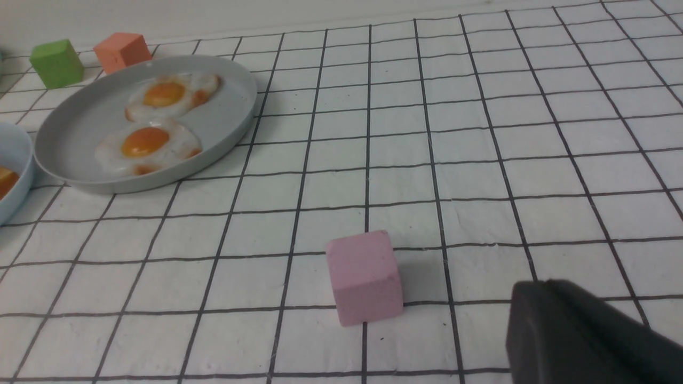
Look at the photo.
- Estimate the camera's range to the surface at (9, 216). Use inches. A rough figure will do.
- Close to 14 inches.
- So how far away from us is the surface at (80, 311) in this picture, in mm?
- Approximately 295 millimeters.
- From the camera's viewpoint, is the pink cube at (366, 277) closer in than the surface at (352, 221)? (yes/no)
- yes
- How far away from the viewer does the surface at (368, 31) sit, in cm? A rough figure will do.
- Roughly 52 centimeters from the viewpoint.
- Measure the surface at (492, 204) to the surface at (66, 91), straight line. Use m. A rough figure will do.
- I'd say 0.44 meters.
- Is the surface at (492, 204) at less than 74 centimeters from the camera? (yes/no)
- yes
